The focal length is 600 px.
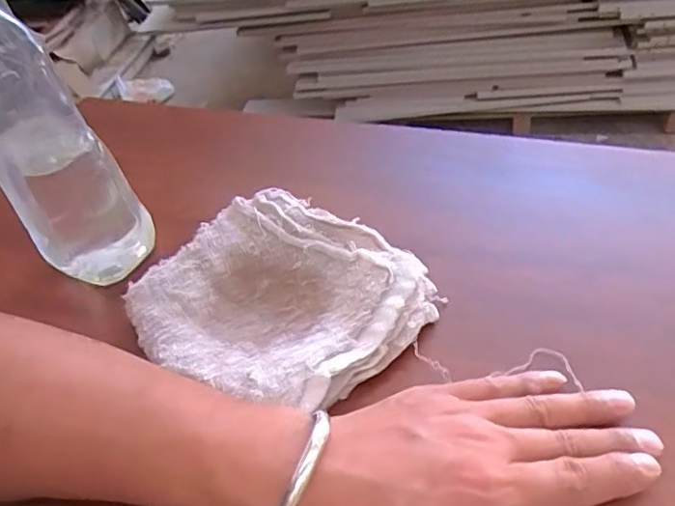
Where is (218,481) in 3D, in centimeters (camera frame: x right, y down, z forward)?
(-5.2, 10.1, 26.4)

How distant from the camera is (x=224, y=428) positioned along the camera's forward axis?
11.04 inches

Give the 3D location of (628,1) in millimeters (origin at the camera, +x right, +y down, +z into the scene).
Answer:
(835, -723, 1720)

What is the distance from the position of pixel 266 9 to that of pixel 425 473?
1.675 metres

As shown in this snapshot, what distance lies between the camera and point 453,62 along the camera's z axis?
5.996 ft

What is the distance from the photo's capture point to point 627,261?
0.370m

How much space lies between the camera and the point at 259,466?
26.4 centimetres

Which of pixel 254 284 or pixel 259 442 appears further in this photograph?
pixel 254 284

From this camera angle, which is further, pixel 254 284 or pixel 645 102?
pixel 645 102

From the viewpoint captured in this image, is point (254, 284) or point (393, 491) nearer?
point (393, 491)

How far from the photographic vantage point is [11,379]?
0.296 metres

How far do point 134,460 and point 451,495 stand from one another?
0.144 metres

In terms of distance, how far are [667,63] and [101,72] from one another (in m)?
1.851

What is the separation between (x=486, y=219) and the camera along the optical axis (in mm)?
409

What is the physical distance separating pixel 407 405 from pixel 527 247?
152mm

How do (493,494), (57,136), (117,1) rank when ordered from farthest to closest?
(117,1), (57,136), (493,494)

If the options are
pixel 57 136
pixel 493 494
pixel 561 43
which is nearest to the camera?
pixel 493 494

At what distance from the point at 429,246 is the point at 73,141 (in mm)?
241

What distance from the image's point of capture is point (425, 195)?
438 millimetres

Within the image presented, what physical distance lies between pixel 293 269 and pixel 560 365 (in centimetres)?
17.1

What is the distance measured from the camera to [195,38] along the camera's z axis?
1.960m

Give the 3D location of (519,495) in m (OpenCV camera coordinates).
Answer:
(0.075, 0.101, 0.249)

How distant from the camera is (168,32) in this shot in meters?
2.027
